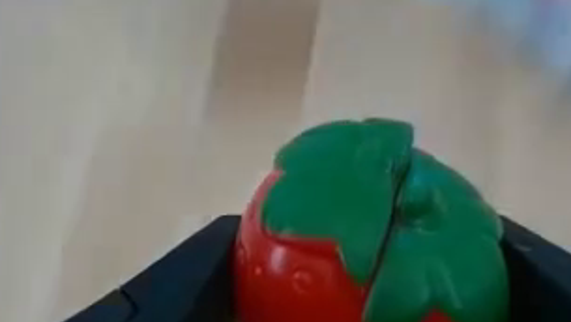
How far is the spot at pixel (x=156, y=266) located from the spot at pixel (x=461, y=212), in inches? 1.7 in.
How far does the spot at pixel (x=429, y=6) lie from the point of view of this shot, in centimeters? 30.8 cm.
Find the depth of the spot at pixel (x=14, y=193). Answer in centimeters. 28.9 cm.
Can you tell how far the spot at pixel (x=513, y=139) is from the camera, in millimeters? 282 mm.
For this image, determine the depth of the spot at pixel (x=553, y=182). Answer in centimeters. 27.4 cm.
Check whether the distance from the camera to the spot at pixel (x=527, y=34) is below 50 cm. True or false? True.
